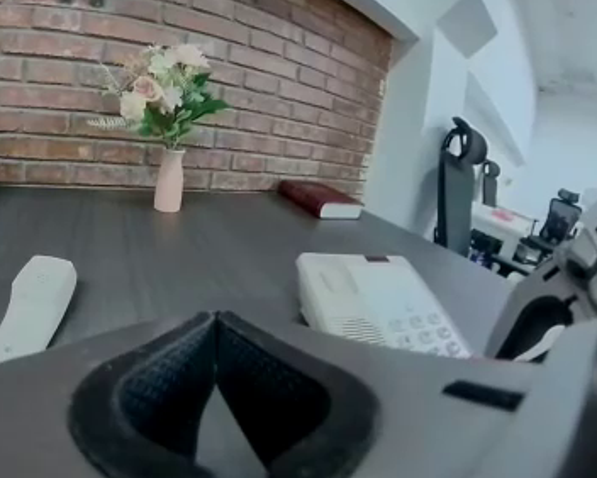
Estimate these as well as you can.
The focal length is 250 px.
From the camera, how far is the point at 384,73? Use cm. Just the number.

94.6

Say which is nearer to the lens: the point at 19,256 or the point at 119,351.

point at 119,351

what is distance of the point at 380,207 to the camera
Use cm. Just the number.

109.5

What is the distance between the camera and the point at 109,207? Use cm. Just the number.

39.6

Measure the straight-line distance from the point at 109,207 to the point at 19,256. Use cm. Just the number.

22.0

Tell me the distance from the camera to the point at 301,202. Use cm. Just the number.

72.9

